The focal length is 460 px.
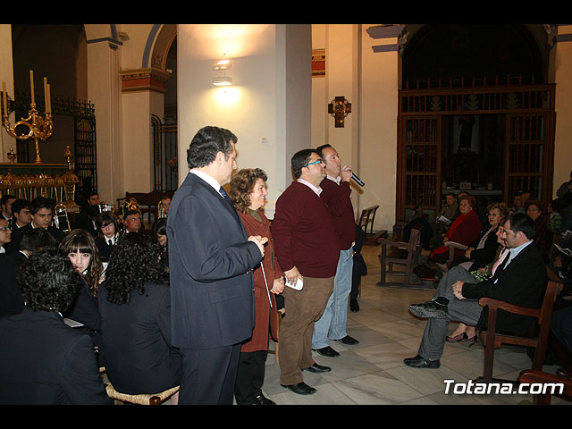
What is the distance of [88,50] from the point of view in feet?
38.0

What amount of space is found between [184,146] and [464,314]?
428cm

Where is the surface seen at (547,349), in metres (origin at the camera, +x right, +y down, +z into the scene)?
(1.95, 1.01, 3.43)

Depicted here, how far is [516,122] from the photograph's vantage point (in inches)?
384

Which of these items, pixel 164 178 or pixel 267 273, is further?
pixel 164 178

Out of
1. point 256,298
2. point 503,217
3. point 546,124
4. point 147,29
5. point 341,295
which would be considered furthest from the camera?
point 147,29

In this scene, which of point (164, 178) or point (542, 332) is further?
point (164, 178)

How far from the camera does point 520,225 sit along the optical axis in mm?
3354

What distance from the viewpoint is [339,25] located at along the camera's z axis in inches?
382

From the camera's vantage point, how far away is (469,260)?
18.2 feet

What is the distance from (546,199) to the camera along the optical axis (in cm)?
952

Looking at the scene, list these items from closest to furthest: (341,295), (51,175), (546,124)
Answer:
(341,295), (51,175), (546,124)

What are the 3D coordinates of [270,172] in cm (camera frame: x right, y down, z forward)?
(-20, -54, 582)

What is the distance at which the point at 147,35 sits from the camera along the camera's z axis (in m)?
11.5

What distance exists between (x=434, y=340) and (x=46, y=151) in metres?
13.9

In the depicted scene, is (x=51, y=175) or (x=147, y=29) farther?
(x=147, y=29)

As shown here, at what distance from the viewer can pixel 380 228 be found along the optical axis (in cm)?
1049

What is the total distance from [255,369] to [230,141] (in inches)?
55.8

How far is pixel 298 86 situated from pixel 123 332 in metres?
4.51

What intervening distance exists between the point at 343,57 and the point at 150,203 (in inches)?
226

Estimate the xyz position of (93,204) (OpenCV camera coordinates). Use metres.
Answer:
(-3.21, -0.17, 7.66)

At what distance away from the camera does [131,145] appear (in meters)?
12.0

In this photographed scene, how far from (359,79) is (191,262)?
8999 mm
